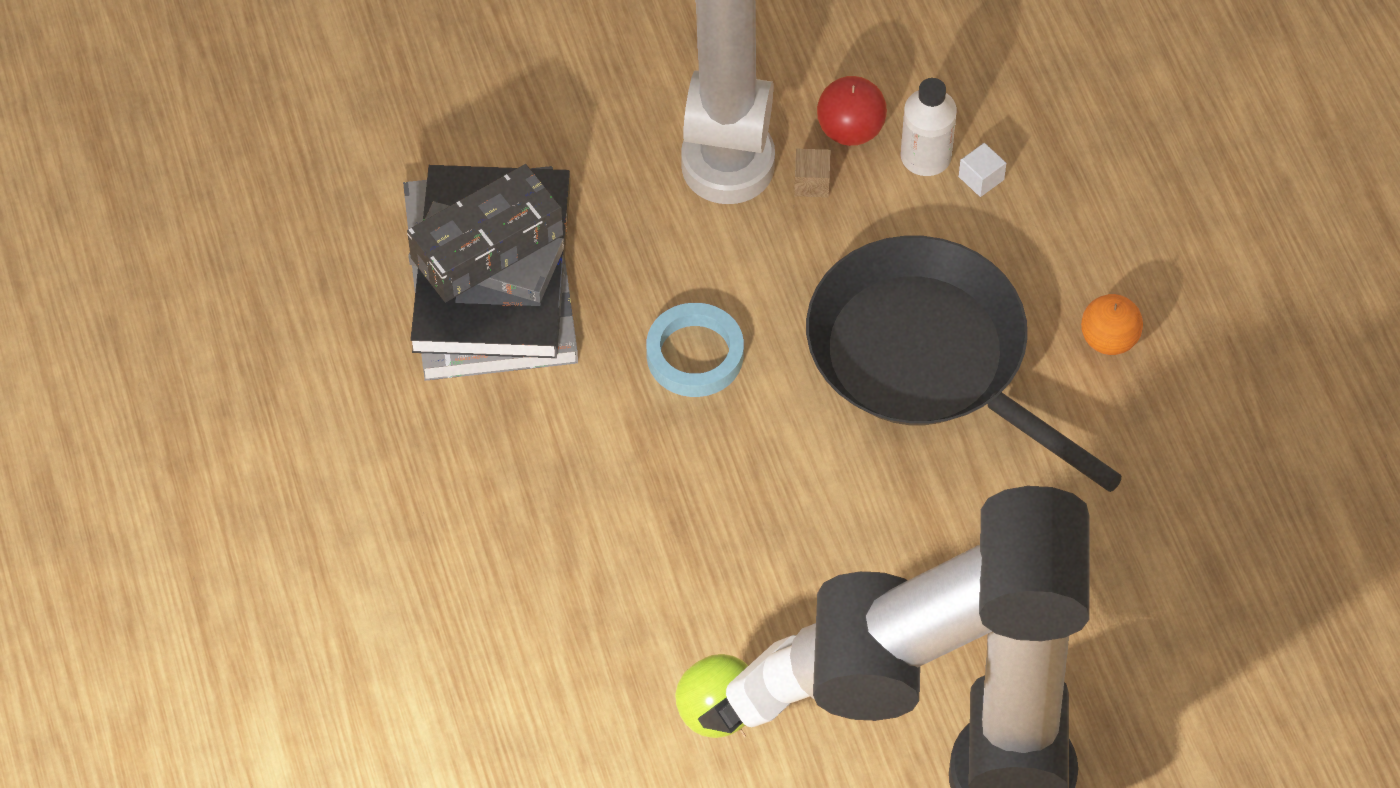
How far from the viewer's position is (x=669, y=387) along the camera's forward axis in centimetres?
371.3

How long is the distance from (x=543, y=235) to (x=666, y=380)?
0.206m

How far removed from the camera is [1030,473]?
366.6 cm

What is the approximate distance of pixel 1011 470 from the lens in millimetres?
3668

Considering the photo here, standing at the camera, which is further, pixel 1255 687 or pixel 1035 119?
pixel 1035 119

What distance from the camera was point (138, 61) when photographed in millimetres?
3946

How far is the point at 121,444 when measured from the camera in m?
3.685

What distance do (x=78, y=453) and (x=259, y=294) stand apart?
0.271 metres

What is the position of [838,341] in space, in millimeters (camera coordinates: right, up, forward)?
(151, 57, 3747)

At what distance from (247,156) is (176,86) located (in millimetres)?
131

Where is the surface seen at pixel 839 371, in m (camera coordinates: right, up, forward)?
(0.152, 0.024, 3.727)

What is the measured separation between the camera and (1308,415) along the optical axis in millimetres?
3703

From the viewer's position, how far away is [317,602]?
3.587 m

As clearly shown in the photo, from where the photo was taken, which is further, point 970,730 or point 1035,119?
point 1035,119

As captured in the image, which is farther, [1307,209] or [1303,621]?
[1307,209]

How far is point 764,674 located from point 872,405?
514 millimetres

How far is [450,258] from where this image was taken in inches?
143.83

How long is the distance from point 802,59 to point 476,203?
0.477 metres

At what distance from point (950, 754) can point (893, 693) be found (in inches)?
14.14

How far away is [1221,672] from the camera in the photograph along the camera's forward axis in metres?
3.545

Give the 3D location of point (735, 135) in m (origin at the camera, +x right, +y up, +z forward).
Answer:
(0.039, 0.283, 3.747)
